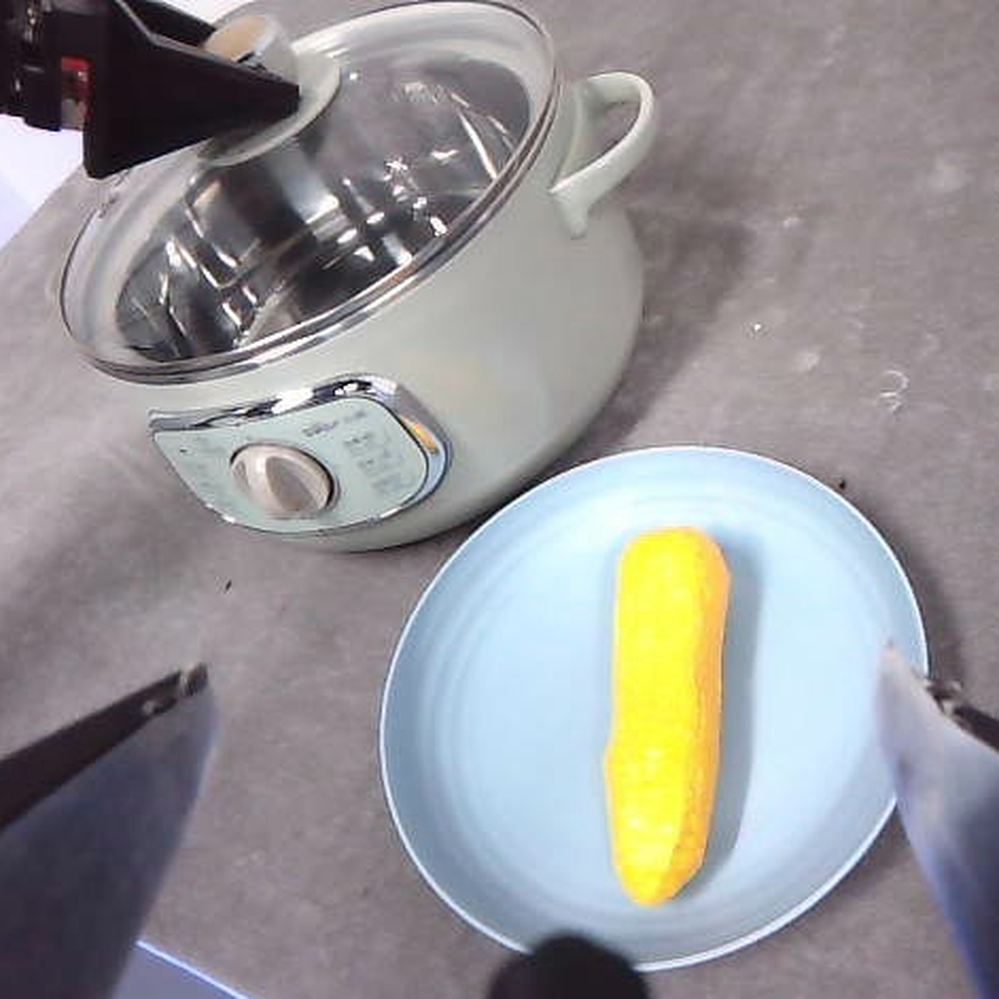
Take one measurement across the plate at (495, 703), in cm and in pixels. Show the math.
Actual size ≈ 18.8 cm
Opposite edges: (590, 935), (715, 449)
Size in the image = √((715 - 590)² + (935 - 449)²) = 502 px
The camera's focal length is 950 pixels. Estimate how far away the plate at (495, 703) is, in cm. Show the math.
Depth = focal length · actual size / size in the image = 950 · 18.8 / 502 = 35.6 cm
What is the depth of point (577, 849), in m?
0.33
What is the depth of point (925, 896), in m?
0.06
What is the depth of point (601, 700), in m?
0.36
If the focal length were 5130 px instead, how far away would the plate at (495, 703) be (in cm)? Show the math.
Depth = focal length · actual size / size in the image = 5130 · 18.8 / 502 = 192.1 cm
